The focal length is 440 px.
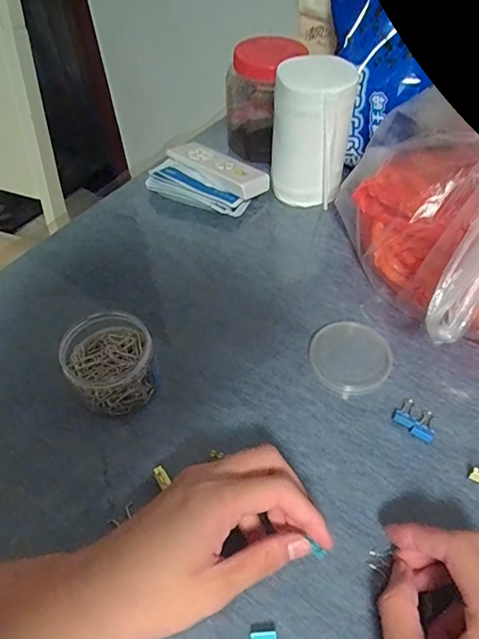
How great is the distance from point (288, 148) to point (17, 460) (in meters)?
0.398

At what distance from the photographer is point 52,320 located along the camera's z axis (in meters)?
0.423

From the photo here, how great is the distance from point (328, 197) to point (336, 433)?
28.9 cm

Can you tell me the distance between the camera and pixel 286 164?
0.502 meters

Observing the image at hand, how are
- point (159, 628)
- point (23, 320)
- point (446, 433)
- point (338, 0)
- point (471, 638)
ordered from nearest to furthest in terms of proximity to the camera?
point (471, 638)
point (159, 628)
point (446, 433)
point (23, 320)
point (338, 0)

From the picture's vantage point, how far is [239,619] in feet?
0.887

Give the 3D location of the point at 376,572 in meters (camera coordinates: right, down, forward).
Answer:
(0.088, 0.162, 0.284)

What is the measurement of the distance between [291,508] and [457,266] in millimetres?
200

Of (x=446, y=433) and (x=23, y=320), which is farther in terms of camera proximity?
(x=23, y=320)

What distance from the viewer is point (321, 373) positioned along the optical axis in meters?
0.377

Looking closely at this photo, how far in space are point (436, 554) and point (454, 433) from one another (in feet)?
0.385

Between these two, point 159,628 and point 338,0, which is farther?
point 338,0

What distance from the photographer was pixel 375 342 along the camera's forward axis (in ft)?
1.282

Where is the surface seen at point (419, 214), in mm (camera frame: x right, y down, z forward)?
(157, -91, 388)

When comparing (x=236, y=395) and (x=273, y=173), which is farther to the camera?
(x=273, y=173)

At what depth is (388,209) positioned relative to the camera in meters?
0.412

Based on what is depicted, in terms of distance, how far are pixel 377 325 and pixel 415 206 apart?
110 millimetres

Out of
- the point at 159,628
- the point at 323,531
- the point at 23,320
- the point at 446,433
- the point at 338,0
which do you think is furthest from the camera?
the point at 338,0

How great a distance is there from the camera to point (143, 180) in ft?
1.764

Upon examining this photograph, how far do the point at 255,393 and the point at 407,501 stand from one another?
0.447 feet

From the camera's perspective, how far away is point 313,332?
40.4 centimetres

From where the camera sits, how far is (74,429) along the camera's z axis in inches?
13.83

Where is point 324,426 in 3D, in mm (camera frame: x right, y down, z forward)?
(67, 84, 349)
